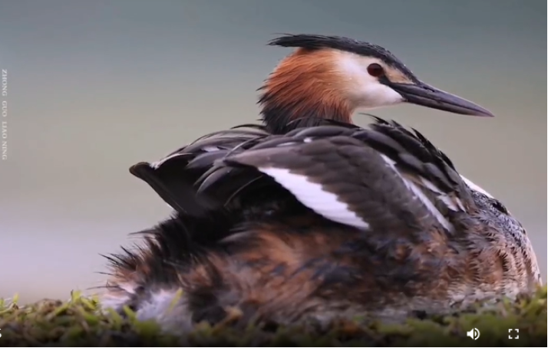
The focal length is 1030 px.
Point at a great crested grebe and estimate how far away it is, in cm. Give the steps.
Pixel: (321, 210)
Opposite edges: (109, 256), (502, 204)
Size in the image = sqrt((502 - 109)^2 + (256 - 204)^2) = 396 px
Actual size: about 19.0 cm
Distance = focal length * actual size / size in the image = 1030 * 19.0 / 396 = 49.4 cm
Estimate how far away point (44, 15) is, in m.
0.563
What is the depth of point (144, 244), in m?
0.509
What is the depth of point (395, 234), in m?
0.489
